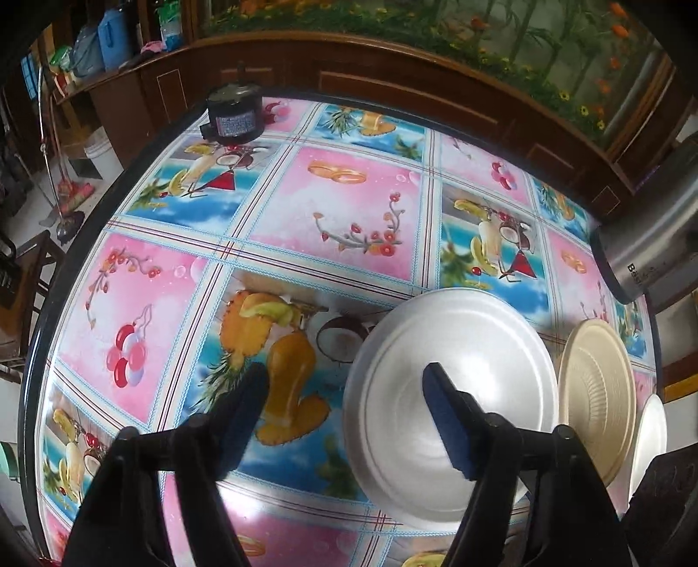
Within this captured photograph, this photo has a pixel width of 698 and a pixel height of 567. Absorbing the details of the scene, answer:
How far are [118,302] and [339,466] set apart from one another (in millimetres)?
197

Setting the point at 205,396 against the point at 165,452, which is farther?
the point at 205,396

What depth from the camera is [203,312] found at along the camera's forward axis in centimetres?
16.1

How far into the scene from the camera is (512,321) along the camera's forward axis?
0.441 feet

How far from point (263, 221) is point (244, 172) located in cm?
6.7

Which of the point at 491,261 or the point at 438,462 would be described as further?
the point at 491,261

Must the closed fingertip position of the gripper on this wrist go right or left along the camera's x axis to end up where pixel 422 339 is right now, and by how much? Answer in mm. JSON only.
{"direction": "right", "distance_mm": 40}

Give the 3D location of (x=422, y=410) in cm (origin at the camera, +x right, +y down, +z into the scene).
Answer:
(4.2, 6.3, 13.4)

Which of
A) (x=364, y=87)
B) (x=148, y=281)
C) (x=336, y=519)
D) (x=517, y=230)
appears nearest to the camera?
(x=336, y=519)

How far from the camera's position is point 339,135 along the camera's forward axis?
25.5cm

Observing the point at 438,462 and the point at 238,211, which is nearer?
the point at 438,462

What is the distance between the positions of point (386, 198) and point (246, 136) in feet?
0.527

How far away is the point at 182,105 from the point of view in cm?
79.1

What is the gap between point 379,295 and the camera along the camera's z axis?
18.2 centimetres

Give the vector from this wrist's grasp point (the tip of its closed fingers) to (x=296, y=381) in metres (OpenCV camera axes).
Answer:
(-0.029, 0.016, 0.021)

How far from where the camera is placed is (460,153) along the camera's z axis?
0.268 metres

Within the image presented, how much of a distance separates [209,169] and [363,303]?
0.195m

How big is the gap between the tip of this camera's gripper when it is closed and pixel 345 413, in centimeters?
2.7

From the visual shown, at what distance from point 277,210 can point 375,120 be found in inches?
7.10

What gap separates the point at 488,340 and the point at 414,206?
13.4cm

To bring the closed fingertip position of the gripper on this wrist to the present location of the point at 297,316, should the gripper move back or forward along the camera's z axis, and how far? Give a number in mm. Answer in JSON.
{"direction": "forward", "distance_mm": 38}

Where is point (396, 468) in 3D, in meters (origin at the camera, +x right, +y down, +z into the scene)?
(0.025, 0.084, 0.111)

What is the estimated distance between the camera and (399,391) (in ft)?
0.429

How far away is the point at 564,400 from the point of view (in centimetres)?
11.6

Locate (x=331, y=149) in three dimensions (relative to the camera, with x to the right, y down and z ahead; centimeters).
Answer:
(-1.4, -14.7, 24.1)

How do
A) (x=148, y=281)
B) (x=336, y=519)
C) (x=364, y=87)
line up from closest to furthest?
(x=336, y=519), (x=148, y=281), (x=364, y=87)

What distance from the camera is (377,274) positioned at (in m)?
0.188
